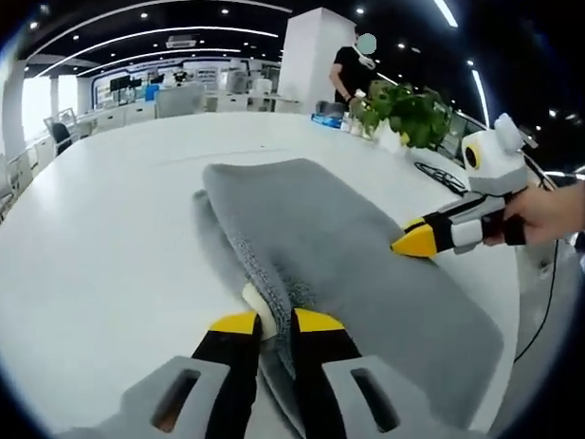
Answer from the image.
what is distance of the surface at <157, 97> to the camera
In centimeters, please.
Relative to the camera, the surface at <157, 97> sits at a depth of 147 cm.

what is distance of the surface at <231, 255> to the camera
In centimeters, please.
Relative to the camera, the surface at <231, 255> sits at a depth of 16 cm.

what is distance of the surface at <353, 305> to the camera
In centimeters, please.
Relative to the camera, the surface at <353, 305> sits at a depth of 13 cm.

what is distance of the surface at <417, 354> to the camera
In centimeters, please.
Relative to the camera, the surface at <417, 354> sits at a depth of 10 cm.

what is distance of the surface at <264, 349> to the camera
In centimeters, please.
Relative to the camera, the surface at <264, 349> sits at a depth of 10 cm.

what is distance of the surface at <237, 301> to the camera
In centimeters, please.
Relative to the camera, the surface at <237, 301> sits at a depth of 13 cm.

